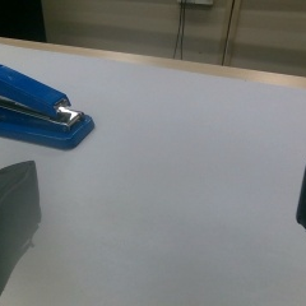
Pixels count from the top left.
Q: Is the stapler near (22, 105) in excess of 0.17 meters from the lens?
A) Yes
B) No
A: A
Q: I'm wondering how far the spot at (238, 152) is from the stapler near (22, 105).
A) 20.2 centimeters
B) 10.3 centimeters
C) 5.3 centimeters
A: A
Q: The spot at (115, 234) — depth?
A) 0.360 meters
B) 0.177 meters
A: B
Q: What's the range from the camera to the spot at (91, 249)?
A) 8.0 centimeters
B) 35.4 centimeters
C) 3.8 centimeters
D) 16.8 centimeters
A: D
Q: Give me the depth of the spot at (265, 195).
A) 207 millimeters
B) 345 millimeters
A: A
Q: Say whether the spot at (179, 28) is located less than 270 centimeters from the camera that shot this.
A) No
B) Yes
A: B
